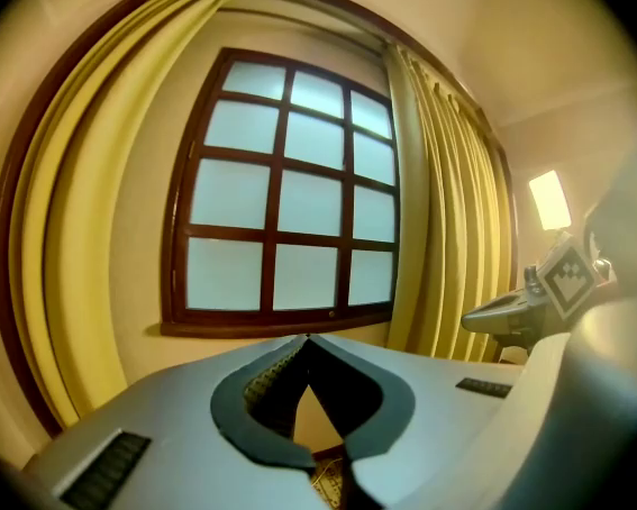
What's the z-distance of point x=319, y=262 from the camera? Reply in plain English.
The camera is separated from point x=319, y=262 by 577 millimetres.
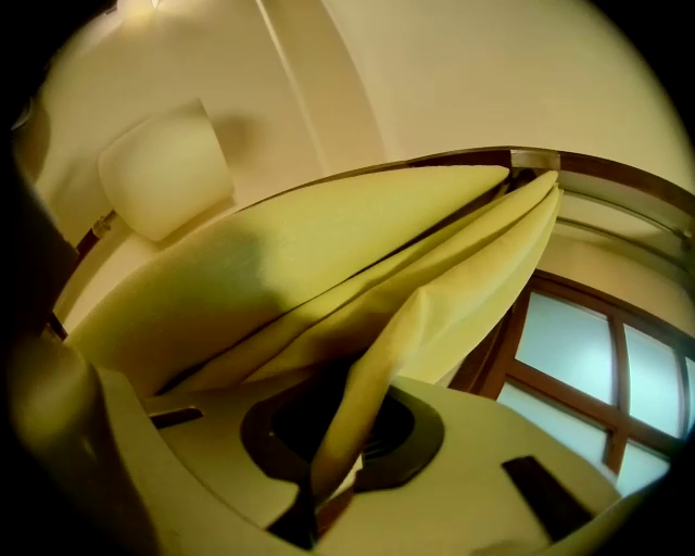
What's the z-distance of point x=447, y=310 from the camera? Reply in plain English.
The camera is separated from point x=447, y=310 by 100 millimetres.
